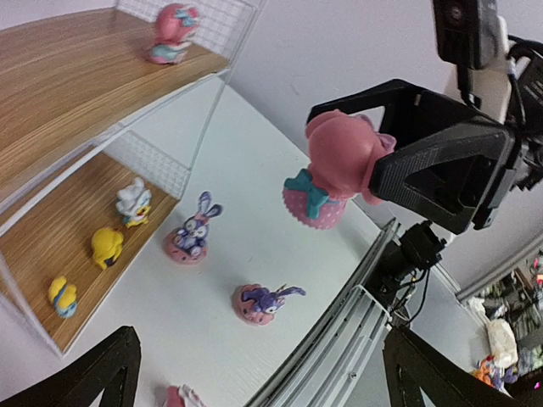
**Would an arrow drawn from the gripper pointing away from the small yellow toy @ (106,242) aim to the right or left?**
right

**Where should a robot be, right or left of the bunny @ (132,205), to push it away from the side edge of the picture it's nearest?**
left

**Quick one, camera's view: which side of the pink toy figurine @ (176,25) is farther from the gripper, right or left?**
left

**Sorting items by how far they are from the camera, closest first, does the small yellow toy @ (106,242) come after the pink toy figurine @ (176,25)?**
yes

